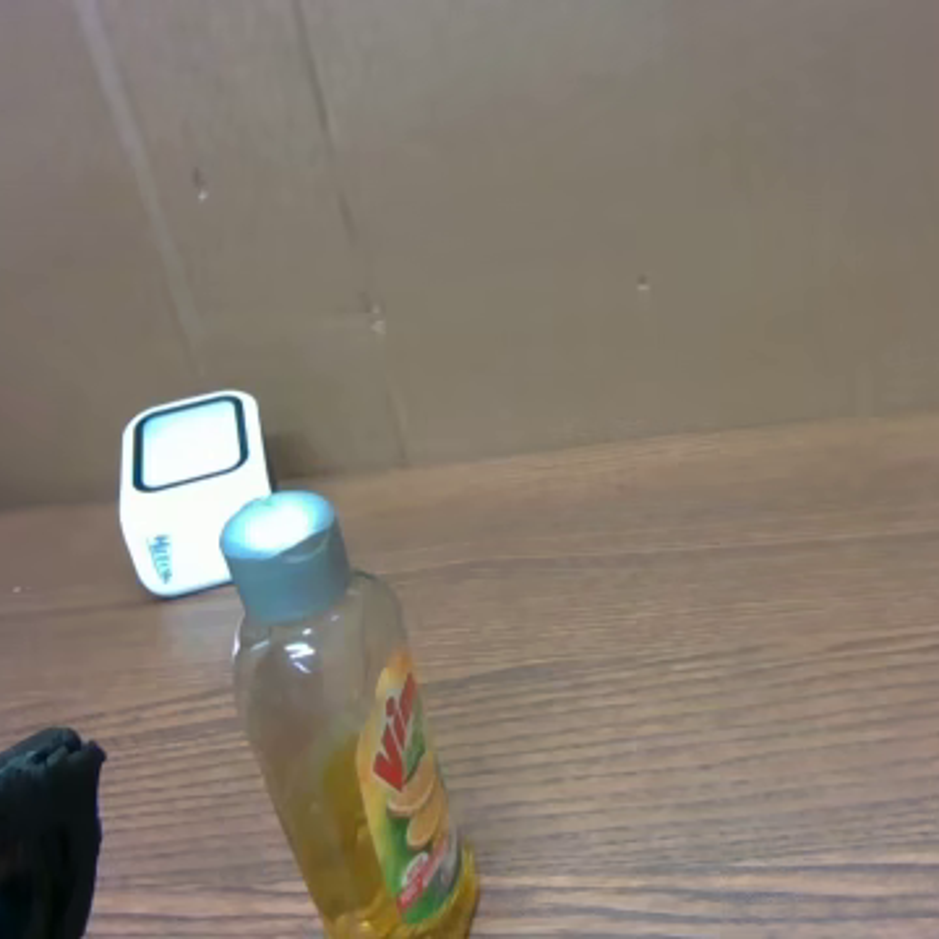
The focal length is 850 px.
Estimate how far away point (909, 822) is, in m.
0.300
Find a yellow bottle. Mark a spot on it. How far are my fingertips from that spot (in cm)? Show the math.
Where the fingertips would meet: at (543, 777), depth ≈ 9.5 cm
Yellow bottle: at (324, 666), depth ≈ 22.8 cm
Forward = object depth - fingertip depth = 22.8 - 9.5 = 13.3 cm
Right of the fingertips ≈ -5.9 cm
Down from the fingertips ≈ 1.9 cm
Distance = sqrt(forward^2 + right^2 + down^2) = sqrt(13.3^2 + (-5.9)^2 + 1.9^2) = 14.7 cm
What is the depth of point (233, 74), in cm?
55.0
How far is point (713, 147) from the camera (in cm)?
54.9
